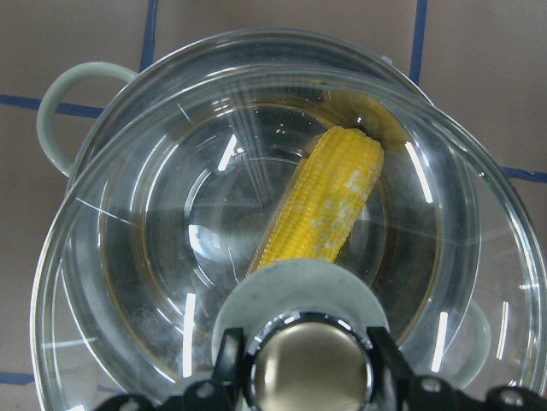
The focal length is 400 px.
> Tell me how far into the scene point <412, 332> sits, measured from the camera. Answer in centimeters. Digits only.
24.5
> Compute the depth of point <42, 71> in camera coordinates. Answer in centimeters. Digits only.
34.3
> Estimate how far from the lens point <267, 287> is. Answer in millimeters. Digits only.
152
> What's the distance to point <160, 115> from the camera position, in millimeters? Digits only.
184
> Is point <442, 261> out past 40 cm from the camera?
Nope
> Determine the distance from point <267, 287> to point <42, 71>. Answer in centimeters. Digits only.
31.2
